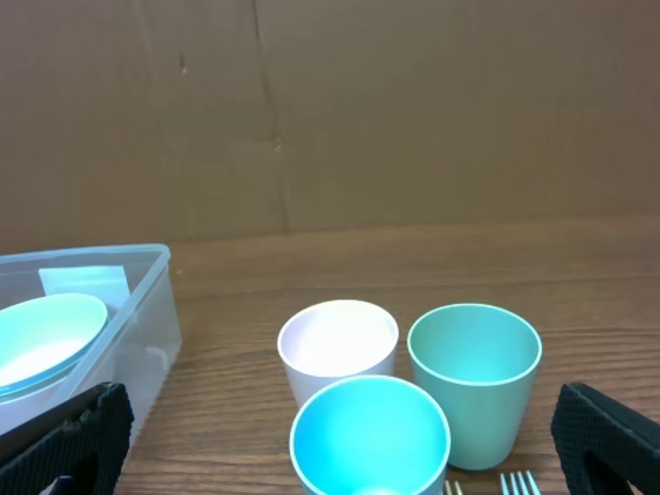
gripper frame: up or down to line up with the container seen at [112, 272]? You'd move down.
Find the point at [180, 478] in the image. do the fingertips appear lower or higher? In the image, the fingertips appear higher than the point at [180, 478].
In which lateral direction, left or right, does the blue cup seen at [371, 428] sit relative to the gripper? Looks like right.
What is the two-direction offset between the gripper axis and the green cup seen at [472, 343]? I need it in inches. Shift 3.6 inches right and 4.6 inches down.
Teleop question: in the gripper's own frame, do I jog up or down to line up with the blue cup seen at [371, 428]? Shift down.
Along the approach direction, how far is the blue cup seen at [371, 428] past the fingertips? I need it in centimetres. That'd be 11.4 centimetres.
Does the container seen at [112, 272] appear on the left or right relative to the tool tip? Left!
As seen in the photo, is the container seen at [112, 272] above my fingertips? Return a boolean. True.
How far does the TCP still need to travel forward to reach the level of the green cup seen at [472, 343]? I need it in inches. About 7.1 inches.
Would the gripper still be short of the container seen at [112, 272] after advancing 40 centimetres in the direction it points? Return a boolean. False
